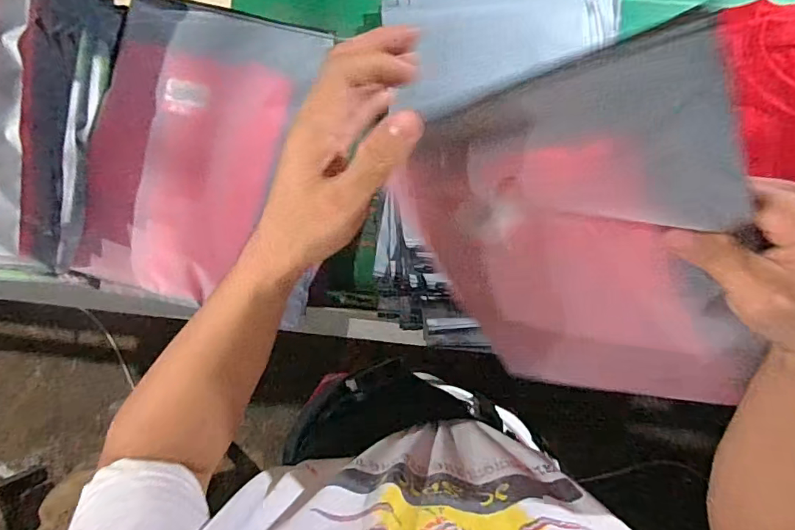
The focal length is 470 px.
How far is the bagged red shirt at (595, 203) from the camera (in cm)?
35.1
